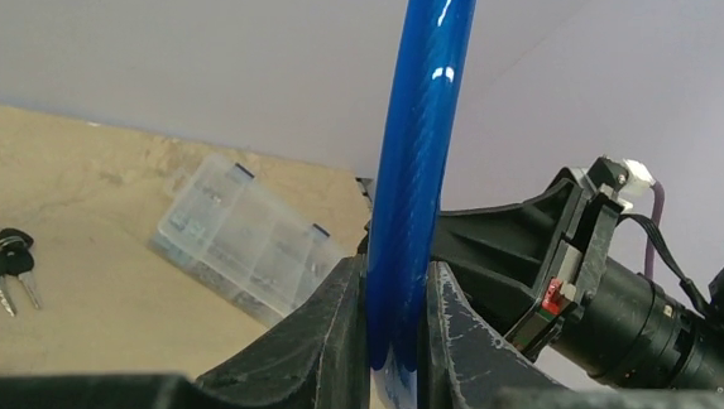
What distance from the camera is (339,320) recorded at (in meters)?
0.098

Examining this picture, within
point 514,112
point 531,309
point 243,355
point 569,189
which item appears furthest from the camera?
point 514,112

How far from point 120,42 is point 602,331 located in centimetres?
48.7

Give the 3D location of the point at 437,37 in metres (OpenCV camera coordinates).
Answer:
(0.013, -0.028, 0.088)

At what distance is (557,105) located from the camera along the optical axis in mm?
743

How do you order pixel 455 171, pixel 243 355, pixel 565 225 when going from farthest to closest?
1. pixel 455 171
2. pixel 565 225
3. pixel 243 355

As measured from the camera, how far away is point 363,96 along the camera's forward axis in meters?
0.741

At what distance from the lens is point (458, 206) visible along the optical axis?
0.840m

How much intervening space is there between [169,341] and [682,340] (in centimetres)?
42.3

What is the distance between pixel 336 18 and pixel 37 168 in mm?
324

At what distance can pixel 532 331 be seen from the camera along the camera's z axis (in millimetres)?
239

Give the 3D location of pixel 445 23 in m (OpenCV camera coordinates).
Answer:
(0.014, -0.030, 0.088)

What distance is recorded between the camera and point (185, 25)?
53.9cm

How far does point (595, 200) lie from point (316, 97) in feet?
1.587

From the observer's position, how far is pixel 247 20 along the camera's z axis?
0.560 meters

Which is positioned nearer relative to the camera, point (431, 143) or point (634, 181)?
point (431, 143)

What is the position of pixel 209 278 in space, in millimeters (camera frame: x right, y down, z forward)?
(-150, 73, 565)

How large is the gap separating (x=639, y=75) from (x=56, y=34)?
2.142 ft

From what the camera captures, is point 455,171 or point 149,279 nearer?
point 149,279

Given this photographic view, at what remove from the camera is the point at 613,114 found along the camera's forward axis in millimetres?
688

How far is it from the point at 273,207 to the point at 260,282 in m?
0.105

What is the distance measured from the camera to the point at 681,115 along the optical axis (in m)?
0.630
